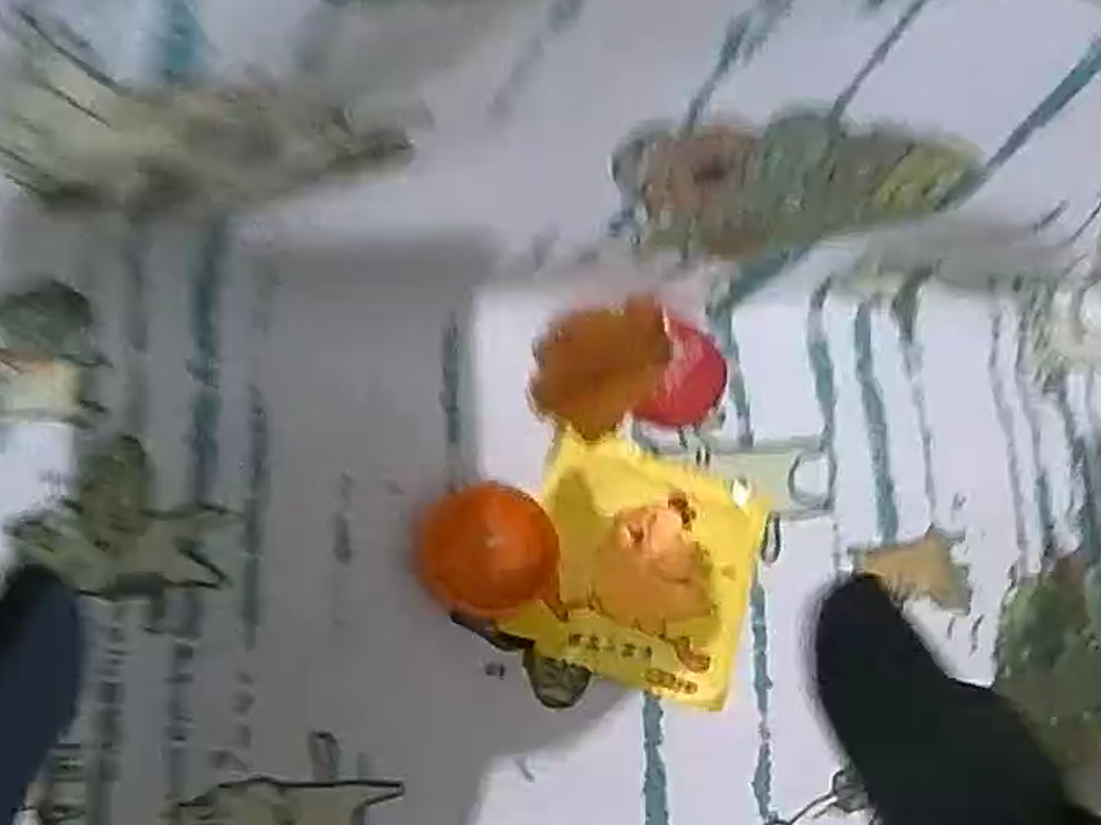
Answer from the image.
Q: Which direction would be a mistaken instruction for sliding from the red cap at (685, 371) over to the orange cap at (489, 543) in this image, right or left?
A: right
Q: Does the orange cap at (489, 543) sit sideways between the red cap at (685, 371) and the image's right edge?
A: no
